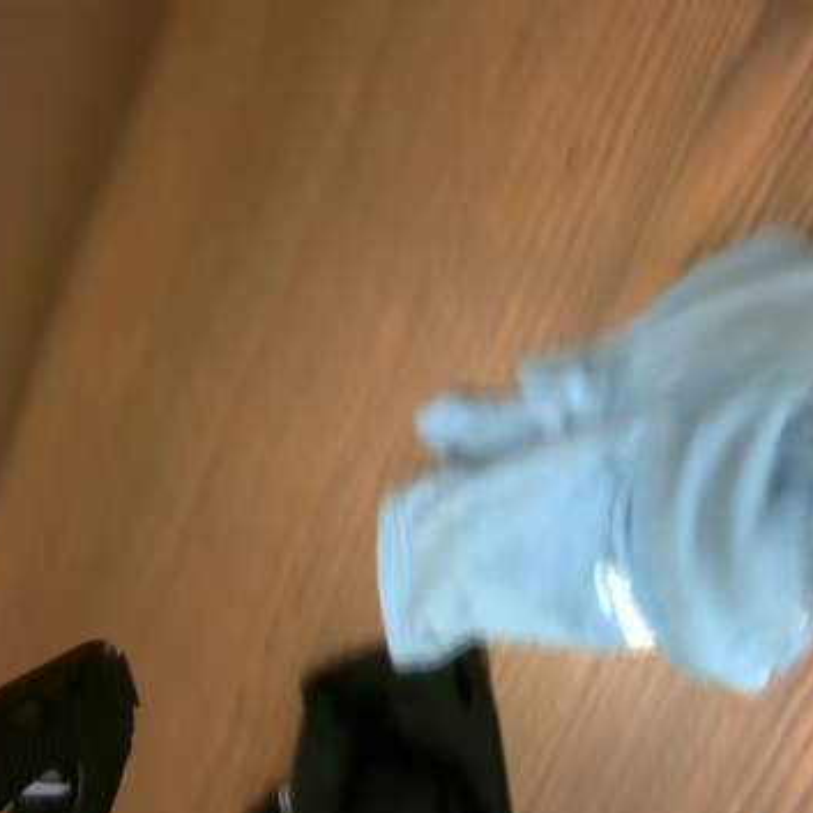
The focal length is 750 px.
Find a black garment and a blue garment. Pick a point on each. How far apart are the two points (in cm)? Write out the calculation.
Black garment: pixel (401, 763), depth ≈ 42.0 cm
Blue garment: pixel (648, 507), depth ≈ 35.4 cm
Difference in the image plane ≈ 19.7 cm
Depth difference = 42.0 - 35.4 = 6.6 cm
Distance = sqrt(difference in the image plane^2 + depth difference^2) = sqrt(19.7^2 + 6.6^2) = 20.8 cm
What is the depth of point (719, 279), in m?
0.390
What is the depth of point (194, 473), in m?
0.498
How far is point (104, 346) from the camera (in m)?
0.524
